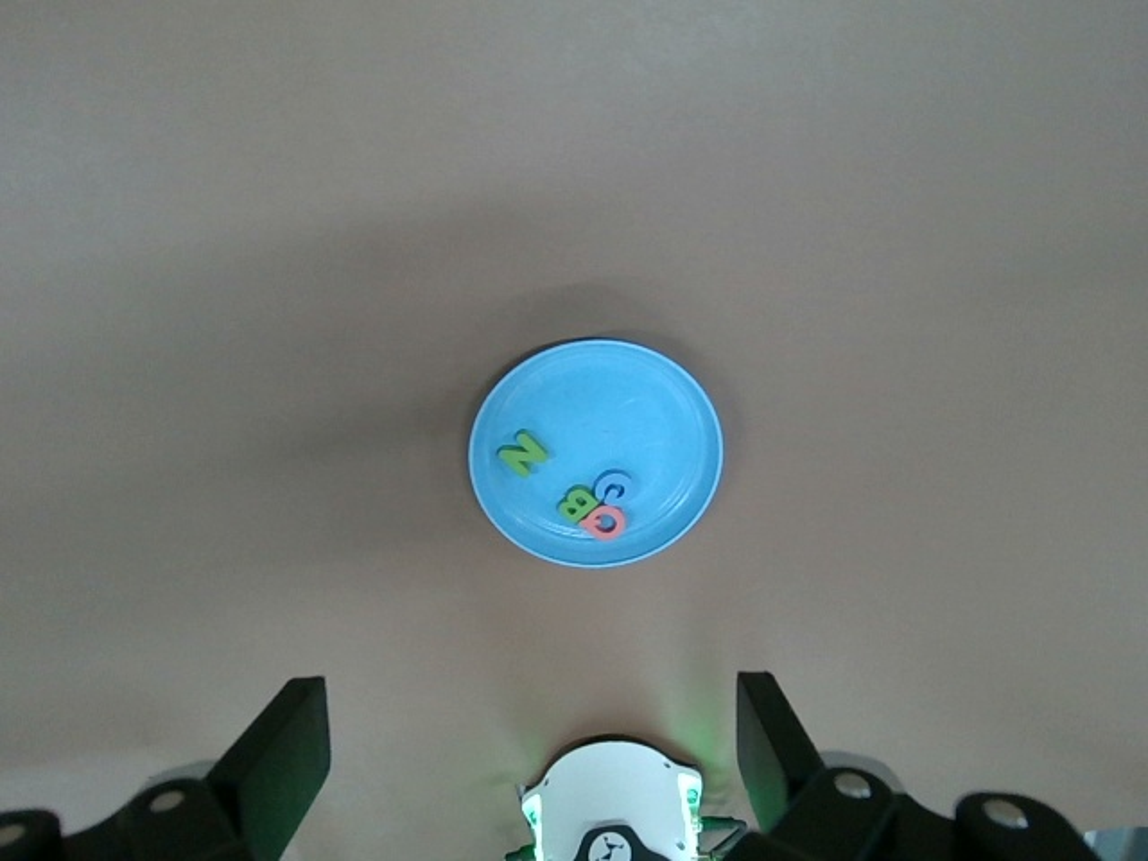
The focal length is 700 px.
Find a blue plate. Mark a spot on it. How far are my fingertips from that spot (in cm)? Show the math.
Where the fingertips would meet: pixel (532, 686), depth ≈ 16.4 cm
Blue plate: pixel (596, 440), depth ≈ 56.1 cm
Ahead = object depth − fingertip depth = 56.1 − 16.4 = 39.7 cm
Right of the fingertips ≈ 2.6 cm
Down from the fingertips ≈ -5.4 cm
Total distance = √(ahead² + right² + down²) = √(39.7² + 2.6² + (-5.4)²) = 40.1 cm
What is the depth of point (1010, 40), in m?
0.454
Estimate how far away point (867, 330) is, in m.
0.533
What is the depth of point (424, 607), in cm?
62.5
